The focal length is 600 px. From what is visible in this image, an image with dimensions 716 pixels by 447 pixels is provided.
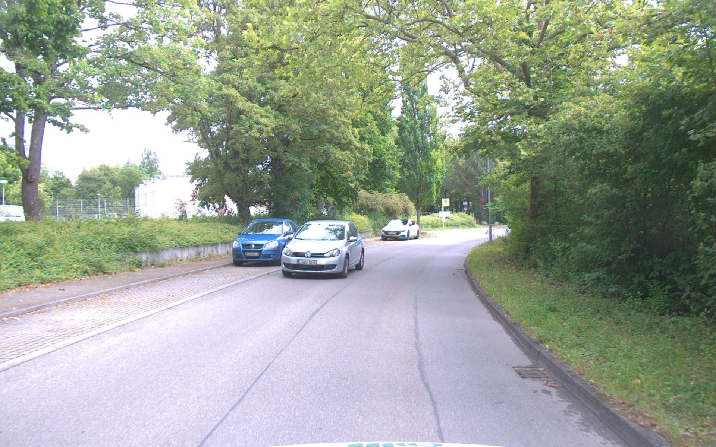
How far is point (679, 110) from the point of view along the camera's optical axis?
776 cm

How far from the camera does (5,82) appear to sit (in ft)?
42.3

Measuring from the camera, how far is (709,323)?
25.6 ft

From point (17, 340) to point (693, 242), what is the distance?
9688mm

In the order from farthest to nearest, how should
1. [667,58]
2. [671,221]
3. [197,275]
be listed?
[197,275] → [671,221] → [667,58]

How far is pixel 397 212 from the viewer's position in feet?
169

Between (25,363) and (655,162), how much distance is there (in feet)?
26.2

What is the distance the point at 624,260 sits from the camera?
1021cm

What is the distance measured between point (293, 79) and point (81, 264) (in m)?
7.42

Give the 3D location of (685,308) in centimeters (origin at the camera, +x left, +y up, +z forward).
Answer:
(-487, -128, 910)

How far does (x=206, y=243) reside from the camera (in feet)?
70.3

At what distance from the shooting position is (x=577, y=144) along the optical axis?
980 centimetres

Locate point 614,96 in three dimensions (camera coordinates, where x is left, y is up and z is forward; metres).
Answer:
(-3.52, 1.65, 8.43)

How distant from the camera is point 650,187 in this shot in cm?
990

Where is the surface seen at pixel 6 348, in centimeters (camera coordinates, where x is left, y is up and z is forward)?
(414, -143, 698)

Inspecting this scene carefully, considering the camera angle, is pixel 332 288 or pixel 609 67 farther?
pixel 332 288

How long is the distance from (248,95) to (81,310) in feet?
58.2

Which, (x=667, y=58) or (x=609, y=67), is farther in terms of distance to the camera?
(x=609, y=67)

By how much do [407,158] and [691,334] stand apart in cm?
4006

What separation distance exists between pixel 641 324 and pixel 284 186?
79.4ft

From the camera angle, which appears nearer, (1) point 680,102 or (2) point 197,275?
(1) point 680,102

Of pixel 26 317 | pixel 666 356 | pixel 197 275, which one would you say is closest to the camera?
pixel 666 356

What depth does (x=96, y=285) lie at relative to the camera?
525 inches
